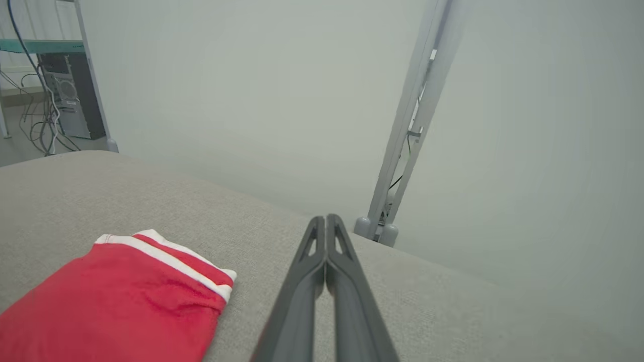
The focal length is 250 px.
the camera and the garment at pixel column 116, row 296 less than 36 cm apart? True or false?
true
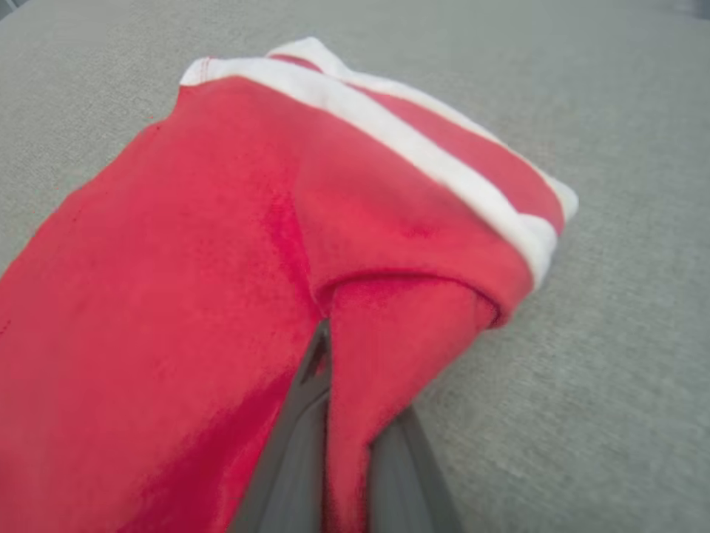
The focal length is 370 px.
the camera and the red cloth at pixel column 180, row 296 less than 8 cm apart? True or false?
false
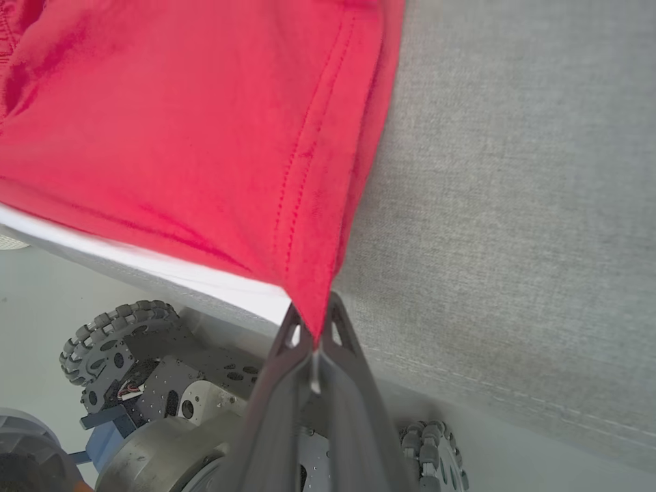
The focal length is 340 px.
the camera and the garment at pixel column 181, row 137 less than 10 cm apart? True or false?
false
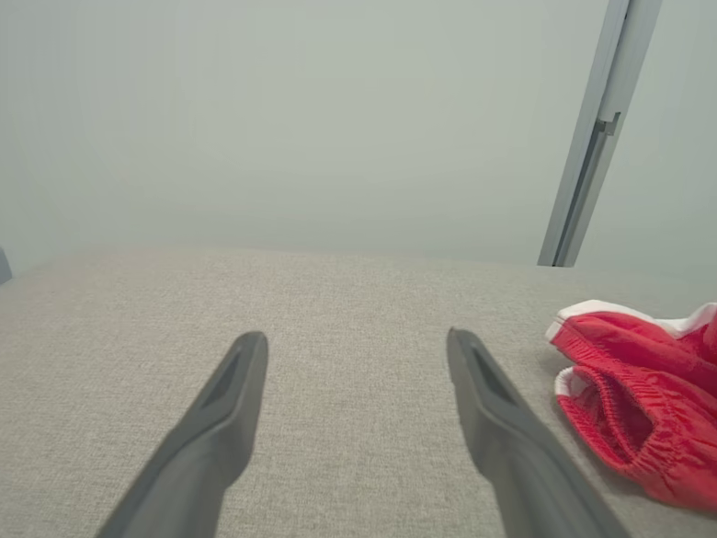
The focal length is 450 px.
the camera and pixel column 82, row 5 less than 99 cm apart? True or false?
true
